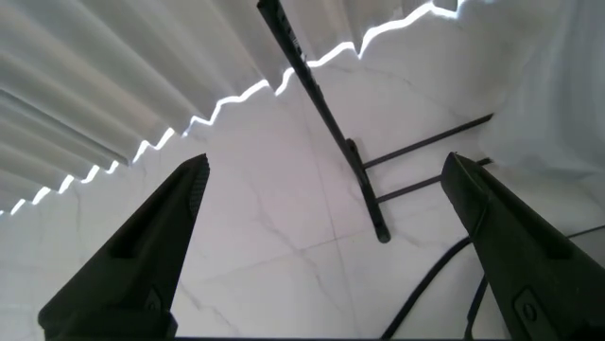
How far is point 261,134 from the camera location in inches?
55.77

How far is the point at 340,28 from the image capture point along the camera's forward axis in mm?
1342

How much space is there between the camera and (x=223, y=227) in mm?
1263

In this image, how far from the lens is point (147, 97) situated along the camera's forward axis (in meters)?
1.408

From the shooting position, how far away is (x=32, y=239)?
1.697 meters

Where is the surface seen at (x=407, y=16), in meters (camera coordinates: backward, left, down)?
(-1.347, -0.471, -0.686)

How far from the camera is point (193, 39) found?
49.88 inches

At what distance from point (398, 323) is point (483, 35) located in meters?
1.106

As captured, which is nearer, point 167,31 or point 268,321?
point 268,321

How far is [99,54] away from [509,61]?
155.2cm

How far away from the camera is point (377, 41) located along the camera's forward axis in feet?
4.517

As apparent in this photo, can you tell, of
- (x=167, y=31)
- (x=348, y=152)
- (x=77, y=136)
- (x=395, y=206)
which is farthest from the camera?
(x=77, y=136)

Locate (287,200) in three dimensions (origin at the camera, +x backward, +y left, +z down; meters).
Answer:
(-1.207, 0.052, 0.111)

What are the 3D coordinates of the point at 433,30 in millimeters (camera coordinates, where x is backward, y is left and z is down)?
(-1293, -560, -598)

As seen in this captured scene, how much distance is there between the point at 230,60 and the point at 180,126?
45.2 cm

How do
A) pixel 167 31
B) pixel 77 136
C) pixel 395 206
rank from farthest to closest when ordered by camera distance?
pixel 77 136, pixel 167 31, pixel 395 206

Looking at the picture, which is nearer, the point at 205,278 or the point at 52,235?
the point at 205,278

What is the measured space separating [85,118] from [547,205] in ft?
5.989

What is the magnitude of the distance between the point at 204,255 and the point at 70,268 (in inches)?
30.90

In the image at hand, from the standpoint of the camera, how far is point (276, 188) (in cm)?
125.1

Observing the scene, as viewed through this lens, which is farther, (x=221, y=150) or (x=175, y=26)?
(x=221, y=150)

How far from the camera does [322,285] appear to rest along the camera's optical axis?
3.297 ft

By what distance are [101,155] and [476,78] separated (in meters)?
1.776
